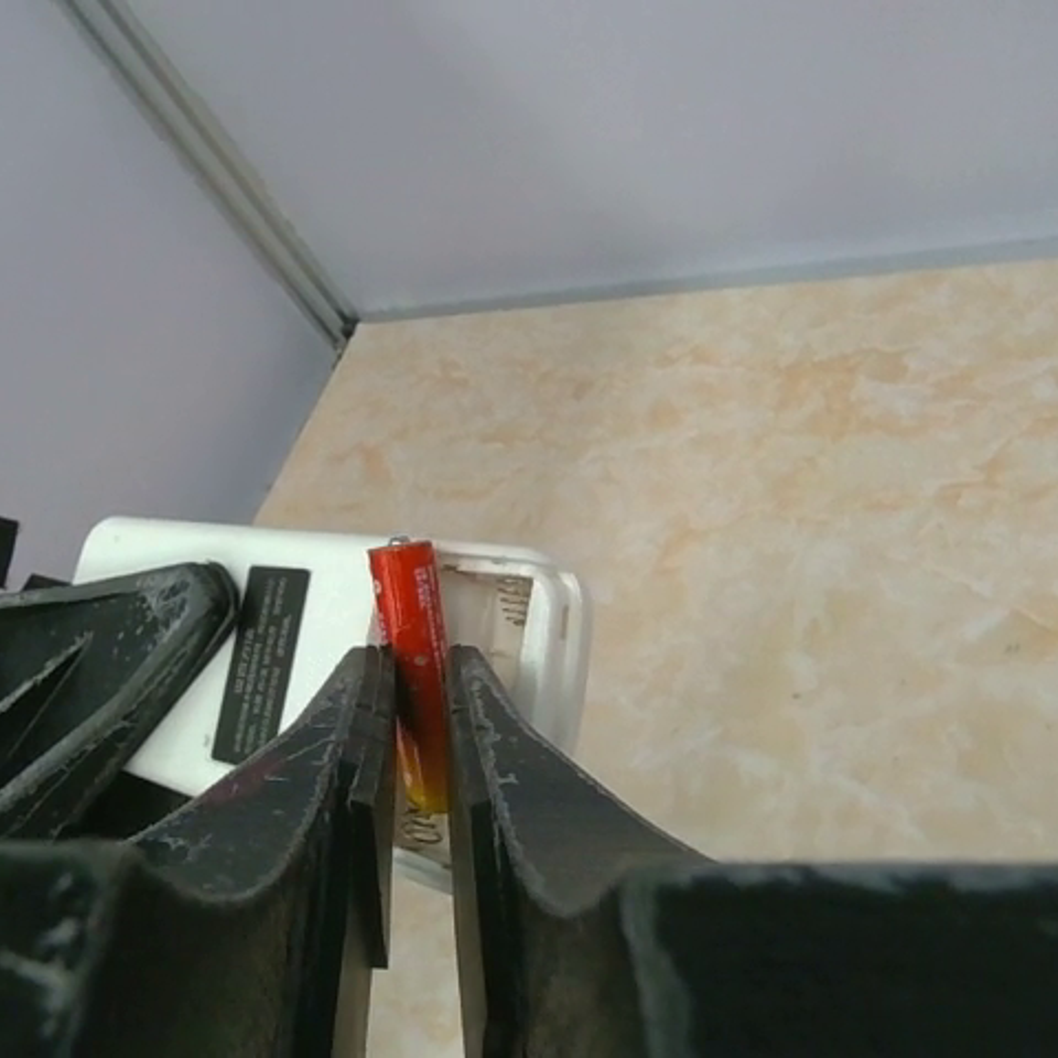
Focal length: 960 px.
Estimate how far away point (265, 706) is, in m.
0.172
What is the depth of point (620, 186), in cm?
67.6
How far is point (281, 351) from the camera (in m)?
0.881
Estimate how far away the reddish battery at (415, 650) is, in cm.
14.6
